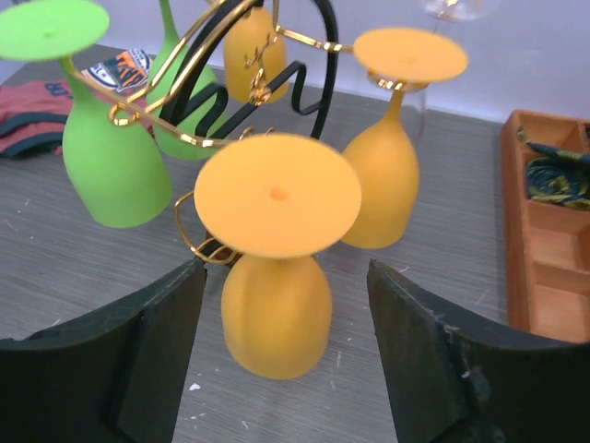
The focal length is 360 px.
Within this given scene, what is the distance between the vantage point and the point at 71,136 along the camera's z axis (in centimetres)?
28.7

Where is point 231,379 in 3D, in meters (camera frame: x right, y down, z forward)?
(-0.061, 0.161, 0.376)

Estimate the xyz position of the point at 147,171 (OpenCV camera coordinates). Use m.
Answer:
(-0.127, -0.048, 0.320)

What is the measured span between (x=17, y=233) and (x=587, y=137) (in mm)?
781

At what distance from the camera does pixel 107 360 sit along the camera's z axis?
73mm

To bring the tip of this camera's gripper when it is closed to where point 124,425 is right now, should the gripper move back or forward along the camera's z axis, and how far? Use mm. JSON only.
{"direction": "back", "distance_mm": 69}

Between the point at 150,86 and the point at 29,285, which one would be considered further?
the point at 29,285

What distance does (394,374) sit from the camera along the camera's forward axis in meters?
0.114

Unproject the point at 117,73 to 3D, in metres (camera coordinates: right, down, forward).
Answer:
(-0.310, -0.273, 0.644)

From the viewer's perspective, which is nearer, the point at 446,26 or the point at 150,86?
the point at 150,86

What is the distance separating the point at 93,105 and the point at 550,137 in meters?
0.598

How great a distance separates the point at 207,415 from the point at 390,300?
1.028 feet

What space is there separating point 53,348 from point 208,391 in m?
0.349

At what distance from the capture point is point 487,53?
0.526 metres

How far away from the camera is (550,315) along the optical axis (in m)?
0.400

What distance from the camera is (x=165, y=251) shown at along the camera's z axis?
0.463 meters

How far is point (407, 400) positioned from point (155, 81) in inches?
8.35

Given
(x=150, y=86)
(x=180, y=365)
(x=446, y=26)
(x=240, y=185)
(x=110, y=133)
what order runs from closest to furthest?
1. (x=180, y=365)
2. (x=240, y=185)
3. (x=150, y=86)
4. (x=110, y=133)
5. (x=446, y=26)

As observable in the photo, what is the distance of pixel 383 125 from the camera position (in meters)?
0.282

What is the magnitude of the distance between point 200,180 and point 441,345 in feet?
0.397

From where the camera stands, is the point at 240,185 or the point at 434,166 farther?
the point at 434,166

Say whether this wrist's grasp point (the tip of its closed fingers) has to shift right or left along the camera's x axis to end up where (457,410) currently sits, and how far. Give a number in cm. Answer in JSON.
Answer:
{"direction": "right", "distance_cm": 3.5}

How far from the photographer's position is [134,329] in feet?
0.278

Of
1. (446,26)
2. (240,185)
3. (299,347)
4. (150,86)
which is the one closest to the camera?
(240,185)

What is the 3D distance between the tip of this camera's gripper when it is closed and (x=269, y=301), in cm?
7.4

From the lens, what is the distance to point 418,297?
10.1cm

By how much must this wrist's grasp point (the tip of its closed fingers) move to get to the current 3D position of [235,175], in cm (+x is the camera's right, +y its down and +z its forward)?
(-2.3, -4.1, 1.8)
